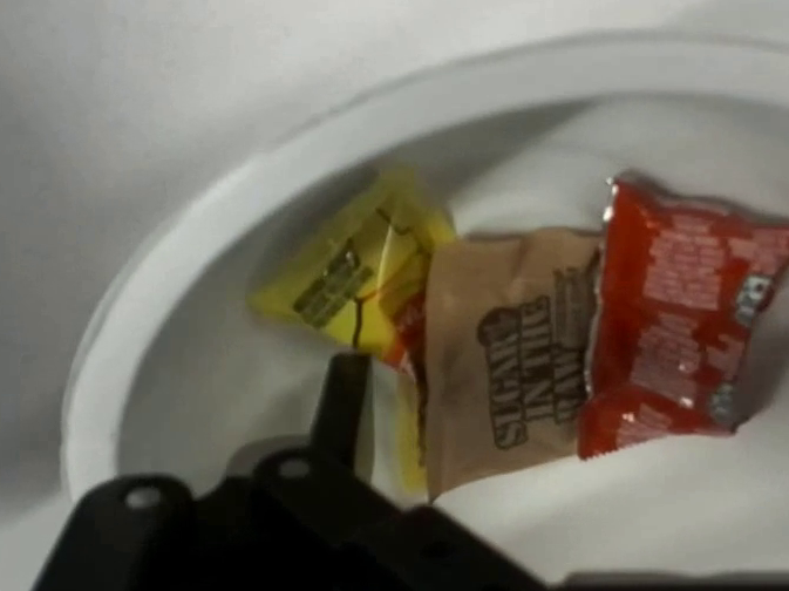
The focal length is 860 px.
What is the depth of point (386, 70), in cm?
14.8
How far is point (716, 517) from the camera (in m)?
0.189
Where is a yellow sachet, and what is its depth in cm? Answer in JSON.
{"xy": [346, 291], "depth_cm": 15.6}
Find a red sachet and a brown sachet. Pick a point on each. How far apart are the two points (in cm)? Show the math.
Red sachet: at (700, 256), depth ≈ 16.0 cm
Brown sachet: at (512, 282), depth ≈ 16.4 cm
Difference in the image plane ≈ 3.5 cm
Depth difference = 16.4 - 16.0 = 0.4 cm
Straight-line distance = √(difference in the image plane² + depth difference²) = √(3.5² + 0.4²) = 3.5 cm
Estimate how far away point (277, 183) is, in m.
0.107
